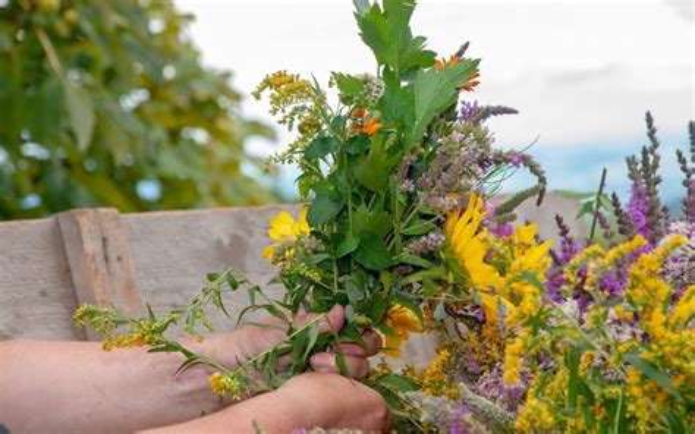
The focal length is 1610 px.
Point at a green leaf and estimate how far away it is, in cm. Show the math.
Location: (437, 93)
Edges: (409, 141), (464, 60)
Size in the image = √((464 - 409)² + (141 - 60)²) = 98 px
True size ≈ 8.5 cm
Distance from the camera = focal length × true size / size in the image = 1610 × 8.5 / 98 = 139.6 cm
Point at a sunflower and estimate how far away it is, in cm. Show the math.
Location: (474, 252)
Edges: (461, 210), (494, 320)
Size in the image = √((494 - 461)² + (320 - 210)²) = 115 px
True size ≈ 10.0 cm
Distance from the camera = focal length × true size / size in the image = 1610 × 10.0 / 115 = 140.0 cm
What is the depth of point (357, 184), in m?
1.441
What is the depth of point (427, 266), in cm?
141.1
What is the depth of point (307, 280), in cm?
145.5
